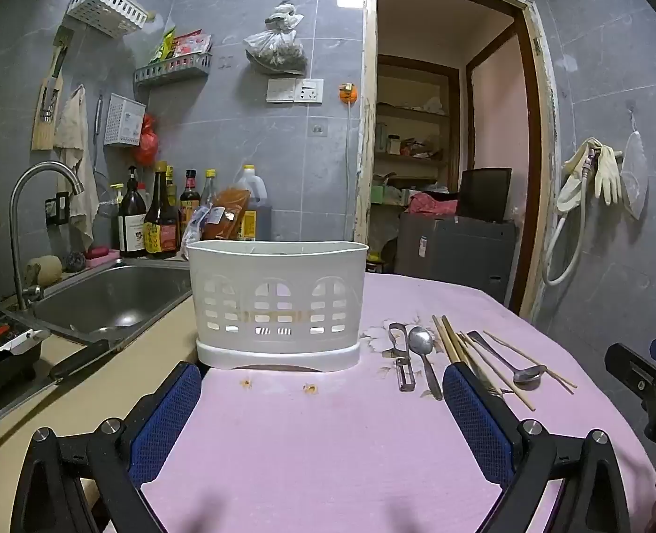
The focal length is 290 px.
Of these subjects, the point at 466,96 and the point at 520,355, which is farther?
the point at 466,96

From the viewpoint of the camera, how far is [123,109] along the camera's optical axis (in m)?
0.59

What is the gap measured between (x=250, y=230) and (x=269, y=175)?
195 millimetres

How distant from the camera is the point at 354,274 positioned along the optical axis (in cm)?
28.8

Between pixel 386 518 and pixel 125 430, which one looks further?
pixel 386 518

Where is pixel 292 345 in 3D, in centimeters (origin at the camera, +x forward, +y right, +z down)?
(28.7, -3.6, 8.1)

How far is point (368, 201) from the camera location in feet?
2.85

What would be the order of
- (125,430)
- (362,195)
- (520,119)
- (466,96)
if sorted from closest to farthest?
(125,430) → (362,195) → (520,119) → (466,96)

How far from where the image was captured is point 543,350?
1.099 feet

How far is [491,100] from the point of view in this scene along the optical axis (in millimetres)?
1401

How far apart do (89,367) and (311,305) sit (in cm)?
26.0

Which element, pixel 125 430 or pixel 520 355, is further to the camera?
pixel 520 355

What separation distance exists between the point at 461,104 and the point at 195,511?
8.062 feet

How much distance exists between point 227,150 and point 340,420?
0.85 meters

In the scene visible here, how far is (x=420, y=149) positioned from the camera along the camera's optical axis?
2019 millimetres

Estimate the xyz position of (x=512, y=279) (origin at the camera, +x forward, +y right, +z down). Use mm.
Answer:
(1252, 940, 54)

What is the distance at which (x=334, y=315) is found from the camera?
293mm

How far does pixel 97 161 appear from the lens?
1.965 ft

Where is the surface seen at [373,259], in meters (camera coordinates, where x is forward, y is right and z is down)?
(2.058, 0.324, -0.048)

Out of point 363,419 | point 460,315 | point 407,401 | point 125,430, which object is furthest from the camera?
point 460,315

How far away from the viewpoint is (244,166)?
2.546 ft

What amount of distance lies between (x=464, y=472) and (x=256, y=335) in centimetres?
23.0

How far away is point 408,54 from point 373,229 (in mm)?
1478
